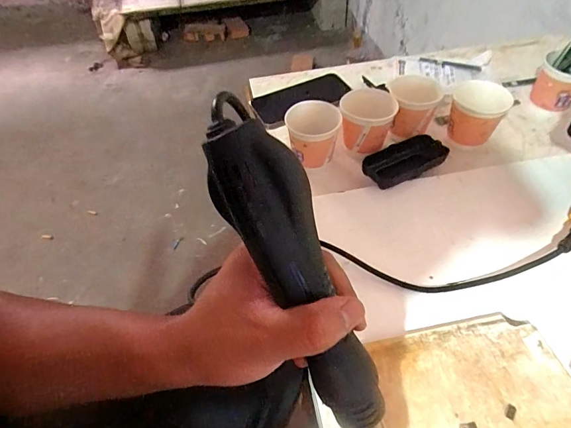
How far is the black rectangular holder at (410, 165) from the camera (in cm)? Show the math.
Endpoints: (366, 176), (446, 146)
Real span ≈ 11.0 cm
Apparent span = √((446 − 366)² + (176 − 146)²) = 85 px
Focal length ≈ 370 px
Distance from the camera = focal length × real span / apparent span = 370 × 11.0 / 85 = 47.9 cm
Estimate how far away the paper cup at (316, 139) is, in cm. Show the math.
Endpoints: (312, 100), (312, 169)
Real span ≈ 8.8 cm
Apparent span = 169 − 100 = 69 px
Distance from the camera = focal length × real span / apparent span = 370 × 8.8 / 69 = 47.2 cm
